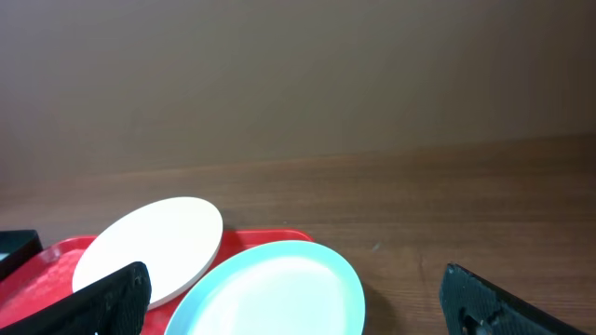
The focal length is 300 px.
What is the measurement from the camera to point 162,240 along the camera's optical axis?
41.7 cm

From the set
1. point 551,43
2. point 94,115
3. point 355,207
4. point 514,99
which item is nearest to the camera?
point 355,207

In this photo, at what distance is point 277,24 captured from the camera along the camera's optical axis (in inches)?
20.78

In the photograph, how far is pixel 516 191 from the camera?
1.382ft

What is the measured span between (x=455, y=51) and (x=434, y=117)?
0.386ft

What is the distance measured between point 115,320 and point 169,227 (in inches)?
14.93

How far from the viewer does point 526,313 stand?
0.208 feet

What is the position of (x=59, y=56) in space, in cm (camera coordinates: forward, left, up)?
(61.0, 48.2, 22.5)

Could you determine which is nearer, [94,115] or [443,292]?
[443,292]

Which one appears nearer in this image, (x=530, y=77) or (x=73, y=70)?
(x=530, y=77)

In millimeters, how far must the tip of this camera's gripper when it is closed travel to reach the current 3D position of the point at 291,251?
253

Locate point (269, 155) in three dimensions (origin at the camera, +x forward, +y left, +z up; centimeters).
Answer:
(64.8, 5.5, 2.2)

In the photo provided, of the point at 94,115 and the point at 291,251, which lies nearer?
the point at 291,251

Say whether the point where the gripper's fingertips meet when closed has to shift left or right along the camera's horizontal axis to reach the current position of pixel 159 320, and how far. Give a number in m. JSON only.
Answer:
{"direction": "left", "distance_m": 0.140}

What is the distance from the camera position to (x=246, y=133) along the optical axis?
632 mm

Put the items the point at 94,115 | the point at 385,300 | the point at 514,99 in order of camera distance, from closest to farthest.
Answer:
1. the point at 385,300
2. the point at 514,99
3. the point at 94,115

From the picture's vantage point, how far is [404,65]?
1.737 ft

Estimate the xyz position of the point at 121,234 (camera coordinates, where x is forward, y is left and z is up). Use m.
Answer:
(0.417, 0.241, -0.095)

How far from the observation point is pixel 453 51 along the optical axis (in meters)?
0.508

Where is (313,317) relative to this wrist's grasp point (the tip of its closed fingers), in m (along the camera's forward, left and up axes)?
(0.187, -0.017, -0.107)

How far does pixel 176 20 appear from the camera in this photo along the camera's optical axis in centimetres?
54.8

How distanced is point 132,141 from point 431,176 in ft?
2.049

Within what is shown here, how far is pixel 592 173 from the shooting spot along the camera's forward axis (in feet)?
1.420

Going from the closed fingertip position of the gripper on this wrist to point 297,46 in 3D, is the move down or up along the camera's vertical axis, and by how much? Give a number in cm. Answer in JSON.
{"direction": "up", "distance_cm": 25.0}

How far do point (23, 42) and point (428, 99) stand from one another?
80.6 cm

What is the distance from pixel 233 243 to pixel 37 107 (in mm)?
613

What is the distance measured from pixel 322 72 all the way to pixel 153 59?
0.332 meters
